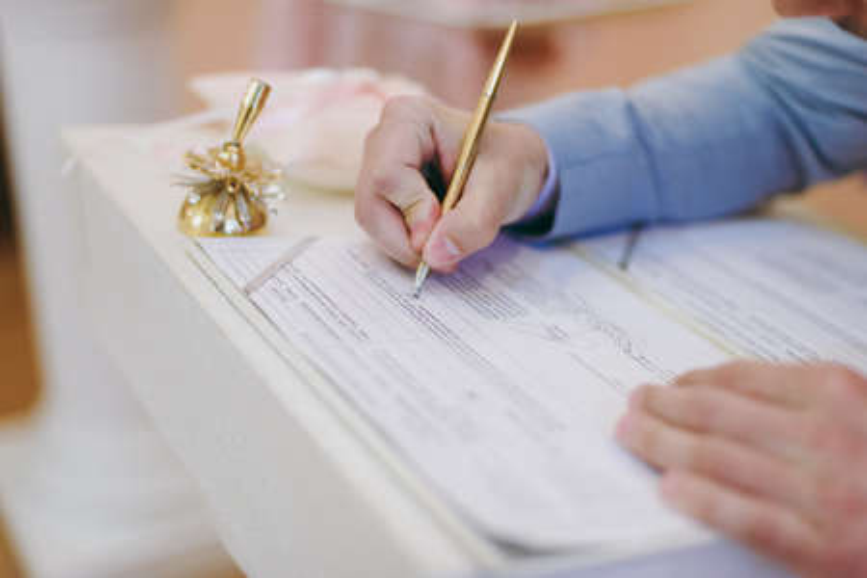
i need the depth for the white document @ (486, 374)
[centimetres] Approximately 52.9 centimetres
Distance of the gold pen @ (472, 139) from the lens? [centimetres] Approximately 59.4 centimetres
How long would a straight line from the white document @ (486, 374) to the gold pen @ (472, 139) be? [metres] Approximately 0.123 metres
